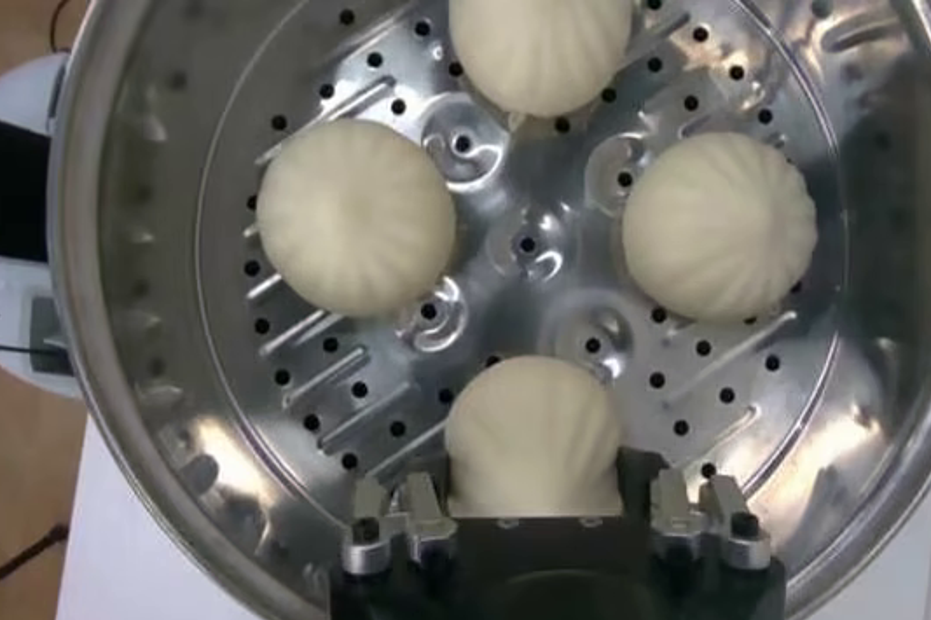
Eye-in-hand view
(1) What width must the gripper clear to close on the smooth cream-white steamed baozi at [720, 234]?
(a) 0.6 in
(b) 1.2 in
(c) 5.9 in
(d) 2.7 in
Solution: d
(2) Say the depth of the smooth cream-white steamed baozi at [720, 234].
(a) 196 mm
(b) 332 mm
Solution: a
